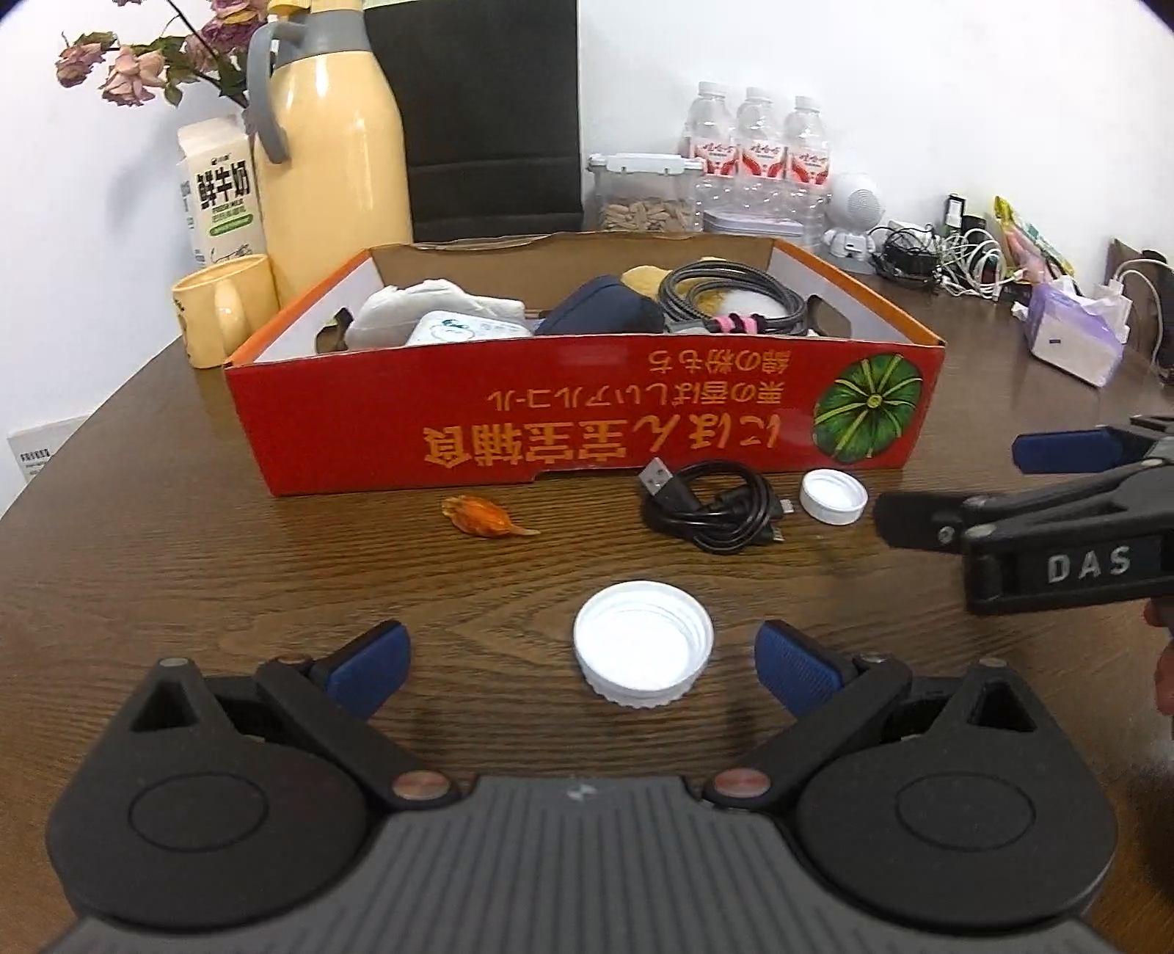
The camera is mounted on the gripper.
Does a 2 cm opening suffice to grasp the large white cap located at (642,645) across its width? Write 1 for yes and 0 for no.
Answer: 0
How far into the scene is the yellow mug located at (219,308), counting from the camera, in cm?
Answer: 33.3
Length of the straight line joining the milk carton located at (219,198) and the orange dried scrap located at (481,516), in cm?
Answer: 49.4
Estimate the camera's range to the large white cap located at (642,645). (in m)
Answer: 0.158
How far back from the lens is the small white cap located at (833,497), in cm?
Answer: 22.1
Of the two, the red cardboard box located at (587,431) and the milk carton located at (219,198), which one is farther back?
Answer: milk carton
